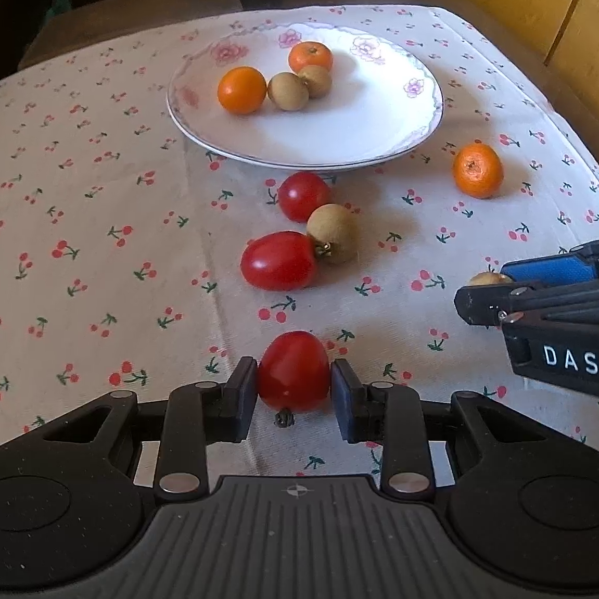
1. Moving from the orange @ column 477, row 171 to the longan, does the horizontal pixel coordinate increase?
no
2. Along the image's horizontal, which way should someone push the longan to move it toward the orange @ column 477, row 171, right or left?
right
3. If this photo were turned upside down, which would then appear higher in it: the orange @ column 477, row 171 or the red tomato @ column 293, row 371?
the red tomato
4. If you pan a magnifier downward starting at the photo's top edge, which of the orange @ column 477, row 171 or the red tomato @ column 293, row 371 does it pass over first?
the orange
